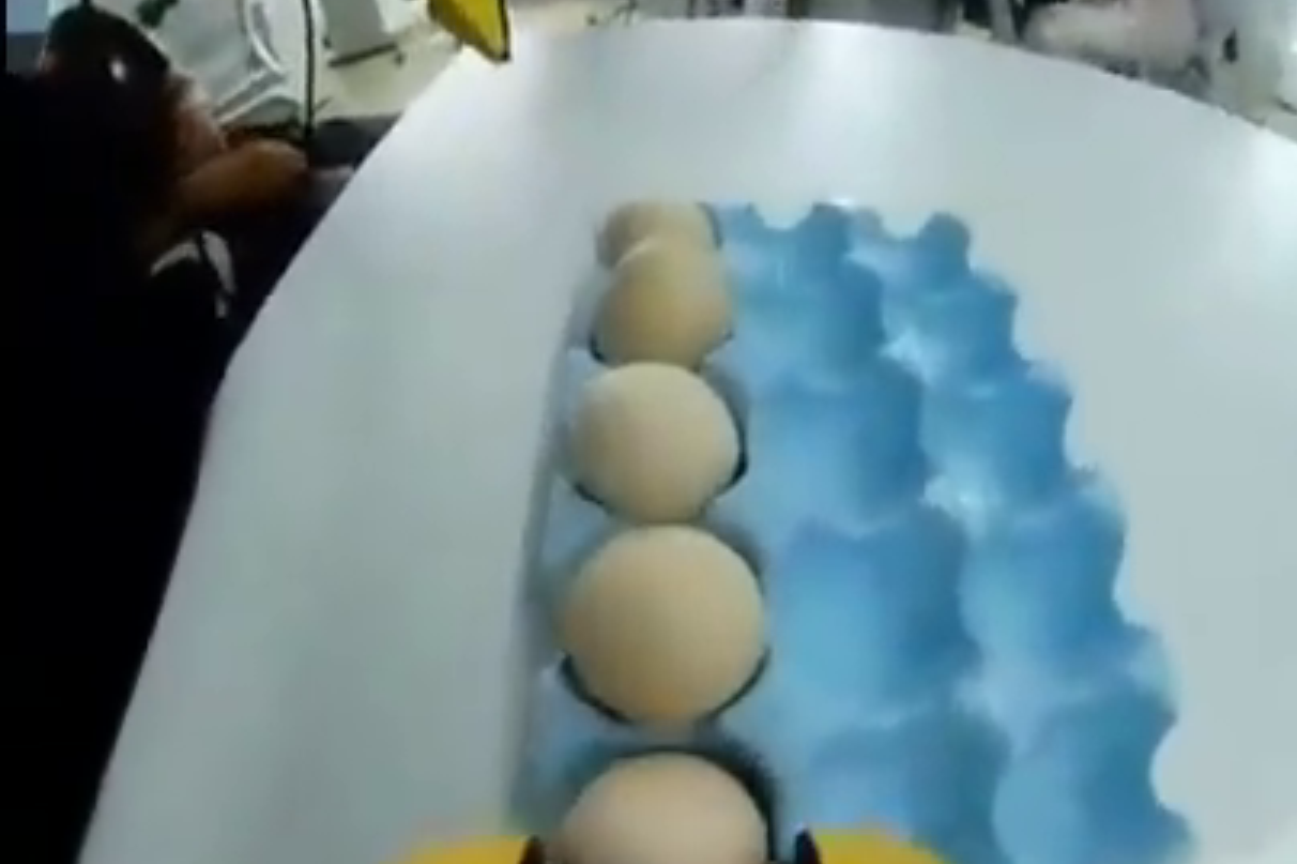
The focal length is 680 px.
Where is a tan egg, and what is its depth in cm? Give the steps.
Position in the image: (666, 627)
Edge pixels: (560, 626), (762, 626)
Span in the image = 762 − 560 = 202 px
Physical span ≈ 4.0 cm
Distance from the camera = focal length × physical span / span in the image = 680 × 4.0 / 202 = 13.5 cm
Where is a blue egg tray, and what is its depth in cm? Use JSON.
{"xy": [958, 695], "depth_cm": 12.7}
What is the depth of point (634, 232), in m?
0.199
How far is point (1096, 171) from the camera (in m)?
0.319
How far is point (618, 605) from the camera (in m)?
0.126
